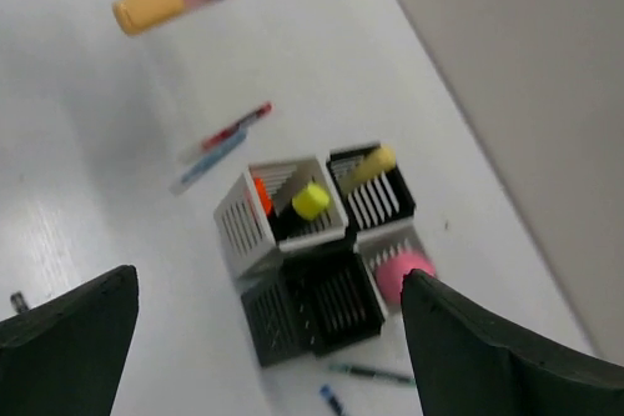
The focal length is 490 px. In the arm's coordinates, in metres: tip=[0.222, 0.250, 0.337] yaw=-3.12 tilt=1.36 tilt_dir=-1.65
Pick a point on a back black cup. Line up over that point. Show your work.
Back black cup: at (371, 186)
Going straight down, the gripper lands at: (129, 393)
Error right in the picture: about 0.212 m
Error up in the picture: about 0.211 m
Picture right, in the arm's axes = (cos(yaw), sin(yaw)) = (cos(-3.12), sin(-3.12)) = (-1.000, -0.022)
Picture up, in the arm's axes = (-sin(yaw), cos(yaw)) = (0.022, -1.000)
Move = error right * picture right + error up * picture up = 0.212 * (-1.000, -0.022) + 0.211 * (0.022, -1.000) = (-0.207, -0.216) m
New position = tip + move = (0.222, 0.250) + (-0.207, -0.216) = (0.015, 0.034) m
Distance to move = sqrt((-0.207)^2 + (-0.216)^2) = 0.299 m
Already lined up (within 0.02 m)? 0.299 >= 0.02, so no
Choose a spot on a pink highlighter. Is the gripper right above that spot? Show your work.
Pink highlighter: at (392, 274)
Going straight down, the gripper lands at: (129, 393)
Error right in the picture: about 0.195 m
Error up in the picture: about 0.096 m
Picture right, in the arm's axes = (cos(yaw), sin(yaw)) = (cos(-3.12), sin(-3.12)) = (-1.000, -0.022)
Picture up, in the arm's axes = (-sin(yaw), cos(yaw)) = (0.022, -1.000)
Move = error right * picture right + error up * picture up = 0.195 * (-1.000, -0.022) + 0.096 * (0.022, -1.000) = (-0.193, -0.100) m
New position = tip + move = (0.222, 0.250) + (-0.193, -0.100) = (0.029, 0.150) m
Distance to move = sqrt((-0.193)^2 + (-0.100)^2) = 0.217 m
Lined up (within 0.02 m)? 0.217 >= 0.02, so no
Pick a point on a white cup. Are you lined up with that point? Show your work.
White cup: at (251, 231)
Going straight down, the gripper lands at: (129, 393)
Error right in the picture: about 0.079 m
Error up in the picture: about 0.134 m
Picture right, in the arm's axes = (cos(yaw), sin(yaw)) = (cos(-3.12), sin(-3.12)) = (-1.000, -0.022)
Picture up, in the arm's axes = (-sin(yaw), cos(yaw)) = (0.022, -1.000)
Move = error right * picture right + error up * picture up = 0.079 * (-1.000, -0.022) + 0.134 * (0.022, -1.000) = (-0.076, -0.136) m
New position = tip + move = (0.222, 0.250) + (-0.076, -0.136) = (0.146, 0.114) m
Distance to move = sqrt((-0.076)^2 + (-0.136)^2) = 0.156 m
Lined up (within 0.02 m)? 0.156 >= 0.02, so no
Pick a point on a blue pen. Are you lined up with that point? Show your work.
Blue pen: at (204, 164)
Going straight down, the gripper lands at: (129, 393)
Error right in the picture: about 0.044 m
Error up in the picture: about 0.235 m
Picture right, in the arm's axes = (cos(yaw), sin(yaw)) = (cos(-3.12), sin(-3.12)) = (-1.000, -0.022)
Picture up, in the arm's axes = (-sin(yaw), cos(yaw)) = (0.022, -1.000)
Move = error right * picture right + error up * picture up = 0.044 * (-1.000, -0.022) + 0.235 * (0.022, -1.000) = (-0.039, -0.236) m
New position = tip + move = (0.222, 0.250) + (-0.039, -0.236) = (0.183, 0.014) m
Distance to move = sqrt((-0.039)^2 + (-0.236)^2) = 0.239 m
Lined up (within 0.02 m)? 0.239 >= 0.02, so no
